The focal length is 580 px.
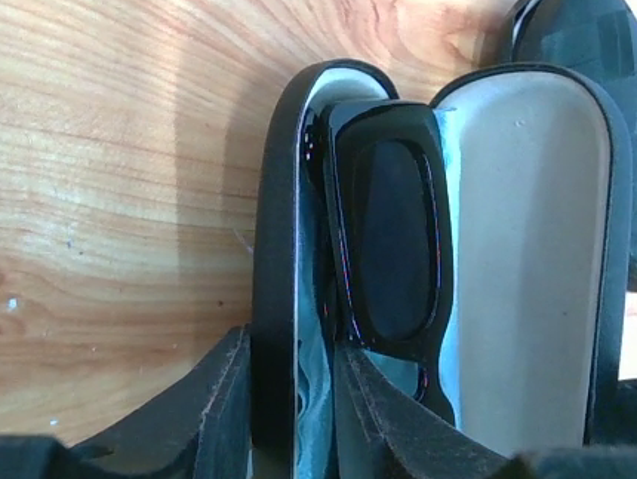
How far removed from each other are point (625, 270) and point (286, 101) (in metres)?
0.09

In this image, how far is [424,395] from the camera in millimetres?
141

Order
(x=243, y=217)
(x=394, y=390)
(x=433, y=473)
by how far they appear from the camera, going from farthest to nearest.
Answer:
(x=243, y=217), (x=394, y=390), (x=433, y=473)

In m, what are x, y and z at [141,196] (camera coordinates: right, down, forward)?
(-0.041, -0.010, 0.134)

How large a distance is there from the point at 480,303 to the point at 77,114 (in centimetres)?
10.6

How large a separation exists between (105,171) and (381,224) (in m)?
0.06

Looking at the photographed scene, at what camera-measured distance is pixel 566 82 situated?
0.447 ft

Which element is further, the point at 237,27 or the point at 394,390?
the point at 237,27

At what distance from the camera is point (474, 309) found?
151 millimetres

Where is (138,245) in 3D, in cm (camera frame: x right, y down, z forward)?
(-4.2, 0.1, 13.4)

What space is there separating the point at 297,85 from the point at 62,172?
55mm

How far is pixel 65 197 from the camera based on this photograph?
12.3 centimetres

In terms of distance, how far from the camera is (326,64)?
13.7 cm

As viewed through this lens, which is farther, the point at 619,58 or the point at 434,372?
the point at 619,58

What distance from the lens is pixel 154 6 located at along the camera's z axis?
0.13m

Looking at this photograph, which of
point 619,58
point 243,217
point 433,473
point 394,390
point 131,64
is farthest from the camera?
point 619,58

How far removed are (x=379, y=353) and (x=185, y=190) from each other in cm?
6.1

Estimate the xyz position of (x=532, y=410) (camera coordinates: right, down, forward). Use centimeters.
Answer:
(5.4, 4.3, 14.6)

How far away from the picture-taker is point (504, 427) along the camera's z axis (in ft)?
0.49

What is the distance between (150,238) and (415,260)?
6.3cm

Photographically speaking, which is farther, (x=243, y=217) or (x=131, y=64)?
(x=243, y=217)

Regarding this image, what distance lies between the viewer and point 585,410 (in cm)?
13.8

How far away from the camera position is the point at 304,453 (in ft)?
0.43
